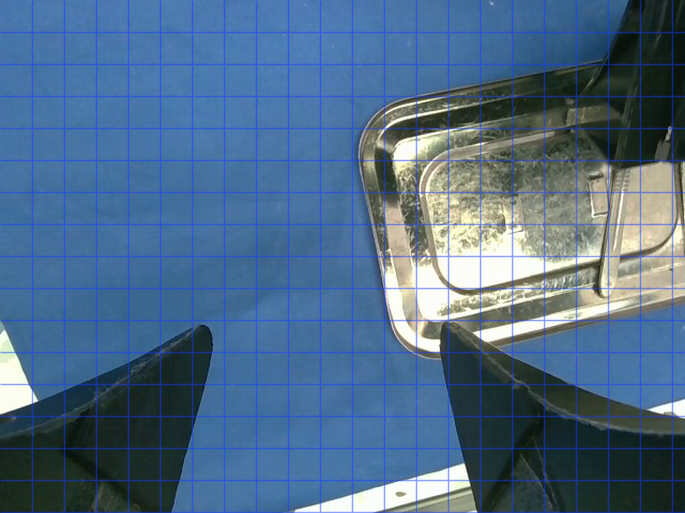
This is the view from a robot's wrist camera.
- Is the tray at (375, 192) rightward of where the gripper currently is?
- Yep
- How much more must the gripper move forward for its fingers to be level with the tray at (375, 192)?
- 12.2 centimetres
